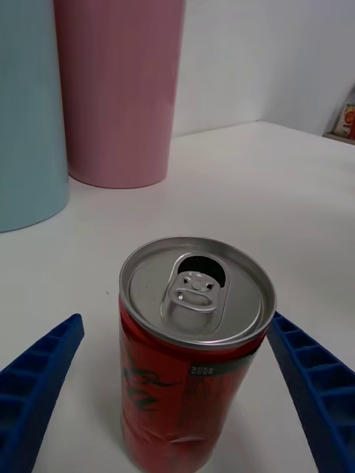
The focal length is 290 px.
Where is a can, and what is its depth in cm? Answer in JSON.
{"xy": [188, 327], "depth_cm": 8.4}
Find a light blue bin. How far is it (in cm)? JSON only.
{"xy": [33, 174], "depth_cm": 27.3}
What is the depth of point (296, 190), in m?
0.439
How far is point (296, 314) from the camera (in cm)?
22.5
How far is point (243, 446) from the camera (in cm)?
14.6
